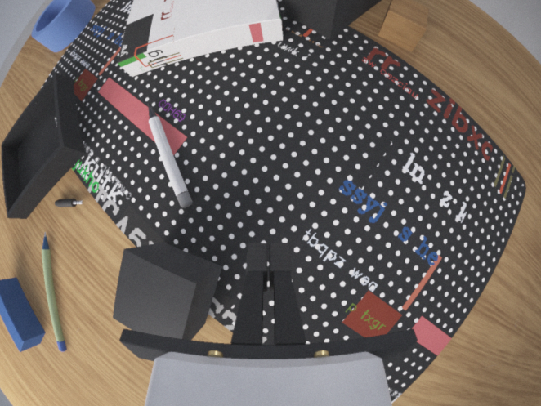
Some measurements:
Question: Say the depth of the pen @ <168, 160>. A rough figure will do.
Answer: around 0.17m

Question: Of the plug @ <67, 203> and the box @ <197, 19>, which lies nearer to the camera?
Answer: the box

Question: Estimate depth: the spot at <245, 228>. A rough figure will do.
Answer: around 0.17m

Question: Would you say the spot at <213, 0> lies more than 0.08m from where the camera is?
Answer: yes

Question: Tell me how far it is between the block @ <164, 291> and the box @ <197, 19>. A rough figure will do.
Answer: around 0.21m

Question: Straight-line distance, the plug @ <67, 203> to the spot at <474, 146>? A rough figure will do.
Answer: around 0.38m

Question: Work out how far the tray @ <38, 145> is from the camera's viewpoint. A rough figure will do.
Answer: around 0.20m

Question: distance from the spot at <451, 368> to the tray @ <38, 145>? A rough figure will do.
Answer: around 0.51m

